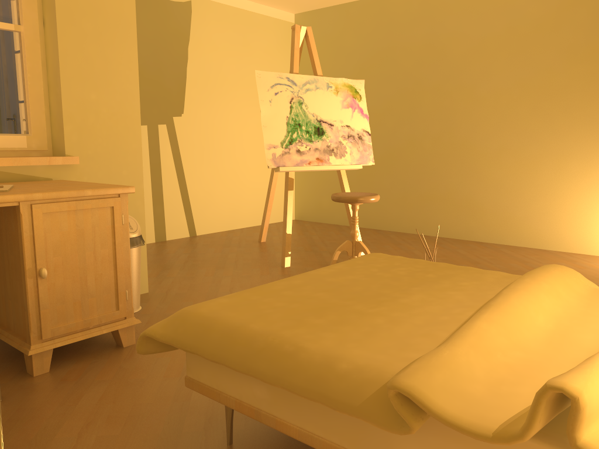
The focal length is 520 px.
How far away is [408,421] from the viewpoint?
954 millimetres

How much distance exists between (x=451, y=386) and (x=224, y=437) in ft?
2.90

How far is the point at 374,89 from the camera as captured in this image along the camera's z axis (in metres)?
5.43

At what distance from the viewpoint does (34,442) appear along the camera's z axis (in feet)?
5.18

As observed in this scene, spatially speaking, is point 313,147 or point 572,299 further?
point 313,147

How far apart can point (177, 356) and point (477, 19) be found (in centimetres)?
403

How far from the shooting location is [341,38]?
5621mm

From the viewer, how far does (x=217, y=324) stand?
1.41 m

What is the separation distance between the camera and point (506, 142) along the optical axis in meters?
4.62

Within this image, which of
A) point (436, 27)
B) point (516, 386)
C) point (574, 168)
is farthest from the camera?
point (436, 27)

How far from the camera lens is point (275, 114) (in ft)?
12.6

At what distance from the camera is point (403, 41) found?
515 cm

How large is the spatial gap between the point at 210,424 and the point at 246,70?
14.7ft

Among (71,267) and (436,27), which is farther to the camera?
(436,27)

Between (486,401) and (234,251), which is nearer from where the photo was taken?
(486,401)

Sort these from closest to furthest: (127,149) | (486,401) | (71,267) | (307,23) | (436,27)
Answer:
(486,401)
(71,267)
(127,149)
(436,27)
(307,23)

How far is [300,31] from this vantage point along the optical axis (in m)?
4.05

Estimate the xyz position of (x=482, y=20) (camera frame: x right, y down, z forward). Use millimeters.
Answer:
(1637, -1820, 4631)

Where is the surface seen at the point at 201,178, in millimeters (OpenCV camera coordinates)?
(-981, -460, 5193)

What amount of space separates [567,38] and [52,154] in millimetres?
3948

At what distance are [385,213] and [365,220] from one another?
0.27 m

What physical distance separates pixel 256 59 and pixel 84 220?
3.93m

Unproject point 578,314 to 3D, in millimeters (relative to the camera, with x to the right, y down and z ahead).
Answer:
(791, 254, 1468)
